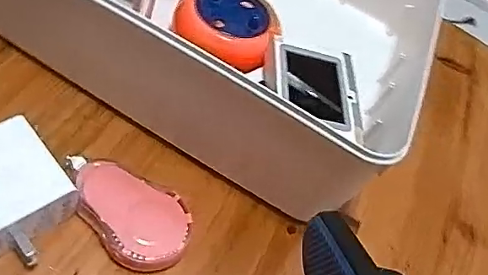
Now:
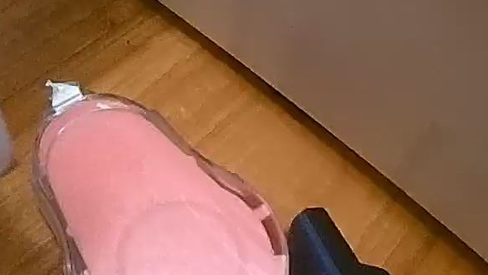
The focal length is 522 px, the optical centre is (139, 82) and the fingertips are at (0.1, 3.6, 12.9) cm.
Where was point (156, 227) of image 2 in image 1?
[137, 212]
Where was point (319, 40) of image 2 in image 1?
[193, 126]
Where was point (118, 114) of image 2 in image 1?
[106, 167]
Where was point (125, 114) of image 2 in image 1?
[109, 166]
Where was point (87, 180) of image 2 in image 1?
[103, 197]
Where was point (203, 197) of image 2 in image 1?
[151, 197]
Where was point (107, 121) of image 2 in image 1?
[103, 171]
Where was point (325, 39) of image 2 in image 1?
[196, 125]
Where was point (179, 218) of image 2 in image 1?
[144, 207]
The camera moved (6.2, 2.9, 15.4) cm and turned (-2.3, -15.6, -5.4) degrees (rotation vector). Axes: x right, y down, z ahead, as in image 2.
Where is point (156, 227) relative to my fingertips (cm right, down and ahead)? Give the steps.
Match in image 1: (137, 212)
Lens distortion: small
Corrected for the turn = (137, 212) rotated by (2.3, 15.6, 5.4) degrees = (270, 200)
Shift in x = 270 - 156 = 114 px
Pixels from centre = 270 - 139 = 131 px
Depth = (focal length * move right - pixels from centre * move ahead) / shift = (522 * 6.2 - 131 * 15.4) / 114 = (3236.4 - 2017.4) / 114 = 1219 / 114 = 10.7 cm
Right of the camera = (x - centre x) * depth / focal length = (156 - 139) * 10.7 / 522 = 0.3 cm
Down from the camera = (y - centre y) * depth / focal length = (227 - 82) * 10.7 / 522 = 3.0 cm
From the fingertips = (right, down, depth) - fingertips = (0.3, 3.0, 10.7) - (0.1, 3.6, 12.9) = (0.2, -0.6, -2.2) cm
Would closing now pinch that exact spot? maybe
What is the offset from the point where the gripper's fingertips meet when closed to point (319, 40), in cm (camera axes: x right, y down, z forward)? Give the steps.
Match in image 1: (193, 126)
Lens distortion: small
Corrected for the turn = (193, 126) rotated by (2.3, 15.6, 5.4) degrees = (340, 119)
Shift in y = 119 - 40 = 79 px
Pixels from centre = 119 - 82 = 37 px
Depth = (focal length * move down - pixels from centre * move ahead) / shift = (522 * 2.9 - 37 * 15.4) / 79 = (1513.8 - 569.8) / 79 = 944 / 79 = 11.9 cm
Right of the camera ~ 4.3 cm
Down from the camera ~ -1.0 cm
From the fingertips = (right, down, depth) - fingertips = (4.3, -1.0, 11.9) - (0.1, 3.6, 12.9) = (4.2, -4.6, -1.0) cm
Would closing now pinch that exact spot? no
